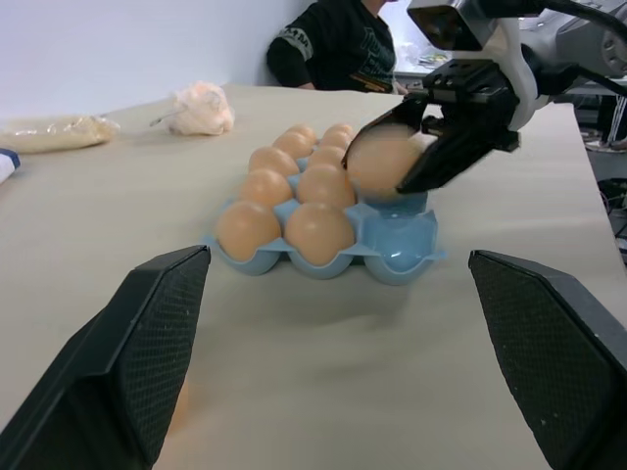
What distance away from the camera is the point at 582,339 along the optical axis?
6.2 cm

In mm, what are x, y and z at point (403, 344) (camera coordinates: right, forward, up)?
(45, 192, -54)

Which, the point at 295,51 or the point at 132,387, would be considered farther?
the point at 295,51

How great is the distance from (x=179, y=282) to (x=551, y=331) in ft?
0.239

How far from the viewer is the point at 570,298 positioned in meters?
0.069

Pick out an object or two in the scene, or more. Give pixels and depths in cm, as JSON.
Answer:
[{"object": "egg", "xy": [384, 164], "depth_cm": 23.8}]

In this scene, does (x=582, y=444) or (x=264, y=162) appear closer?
(x=582, y=444)

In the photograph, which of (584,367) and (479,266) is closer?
(584,367)

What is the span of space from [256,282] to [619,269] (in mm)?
239

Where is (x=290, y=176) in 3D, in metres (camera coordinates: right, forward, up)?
(-0.017, 0.299, 0.047)

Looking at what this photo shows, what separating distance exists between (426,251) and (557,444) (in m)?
0.167

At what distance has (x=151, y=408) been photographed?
67mm

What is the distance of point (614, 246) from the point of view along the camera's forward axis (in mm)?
277

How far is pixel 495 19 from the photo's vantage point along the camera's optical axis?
212 millimetres

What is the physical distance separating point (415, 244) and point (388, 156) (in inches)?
2.22

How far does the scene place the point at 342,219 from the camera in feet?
0.733

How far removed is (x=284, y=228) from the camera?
235 millimetres

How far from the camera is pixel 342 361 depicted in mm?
182
